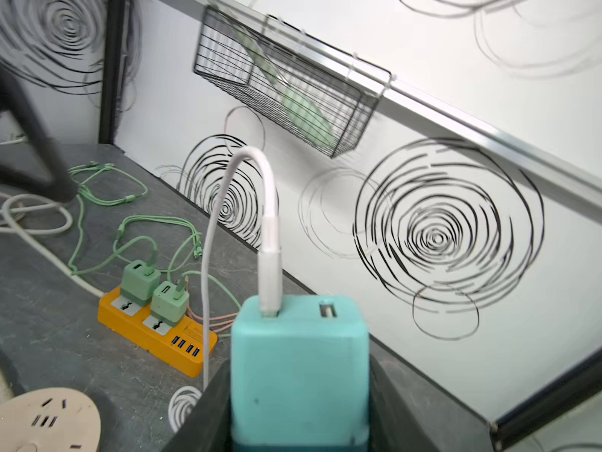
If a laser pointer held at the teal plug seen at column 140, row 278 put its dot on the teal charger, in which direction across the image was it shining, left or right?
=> Right.
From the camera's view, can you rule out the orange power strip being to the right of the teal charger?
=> Yes.
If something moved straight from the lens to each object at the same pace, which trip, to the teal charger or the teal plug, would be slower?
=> The teal plug.
